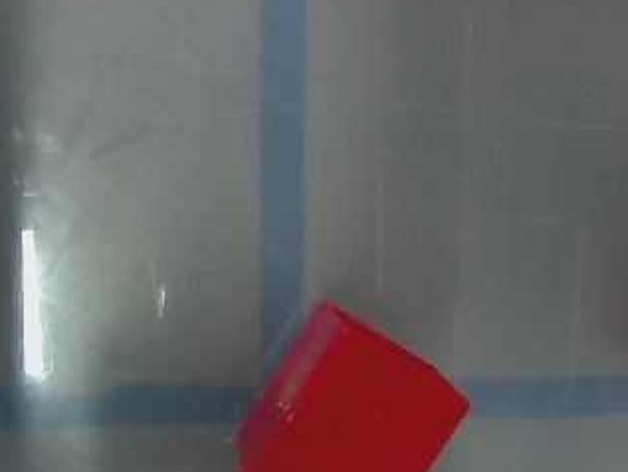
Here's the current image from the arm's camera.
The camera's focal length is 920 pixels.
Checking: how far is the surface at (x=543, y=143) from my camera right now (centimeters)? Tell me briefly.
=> The camera is separated from the surface at (x=543, y=143) by 21.1 cm.
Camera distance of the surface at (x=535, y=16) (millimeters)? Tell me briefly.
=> The surface at (x=535, y=16) sits 208 mm from the camera.
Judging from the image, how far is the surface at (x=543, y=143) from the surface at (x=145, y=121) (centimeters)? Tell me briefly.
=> The estimated distance from the surface at (x=145, y=121) to the surface at (x=543, y=143) is 8.9 cm.
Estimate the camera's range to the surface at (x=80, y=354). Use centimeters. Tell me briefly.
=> The surface at (x=80, y=354) is at a depth of 20.2 cm.
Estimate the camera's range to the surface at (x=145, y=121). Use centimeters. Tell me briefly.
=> The surface at (x=145, y=121) appears at a camera distance of 20.0 cm.
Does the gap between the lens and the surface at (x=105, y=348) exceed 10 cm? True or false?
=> true
